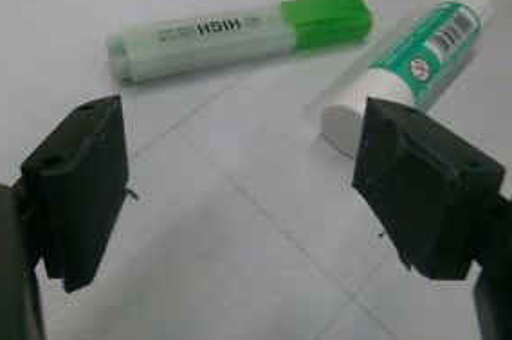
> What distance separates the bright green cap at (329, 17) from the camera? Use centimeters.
The depth is 17.6 cm.
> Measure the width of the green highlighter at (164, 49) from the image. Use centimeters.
2.2 cm wide.
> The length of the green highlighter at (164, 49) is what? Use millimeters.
Roughly 118 mm.
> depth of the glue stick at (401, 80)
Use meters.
Around 0.145 m.
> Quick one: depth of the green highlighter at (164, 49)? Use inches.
Maybe 6.4 in.
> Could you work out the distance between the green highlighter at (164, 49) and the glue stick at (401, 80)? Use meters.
That's roughly 0.094 m.
